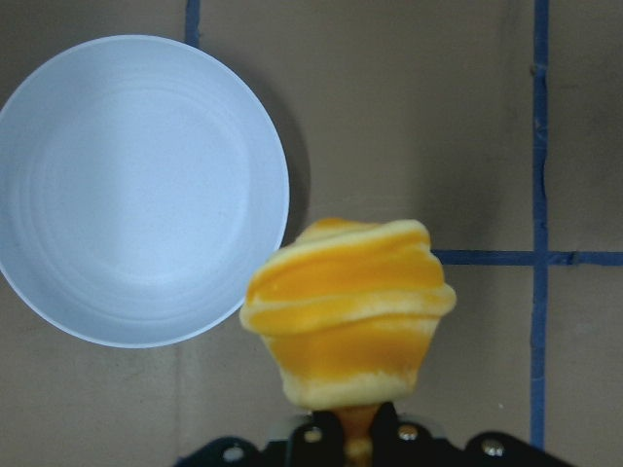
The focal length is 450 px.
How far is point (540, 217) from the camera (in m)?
0.313
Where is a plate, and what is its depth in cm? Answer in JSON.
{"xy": [143, 170], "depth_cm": 31.1}
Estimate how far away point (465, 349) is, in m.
0.314
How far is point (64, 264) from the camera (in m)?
0.306
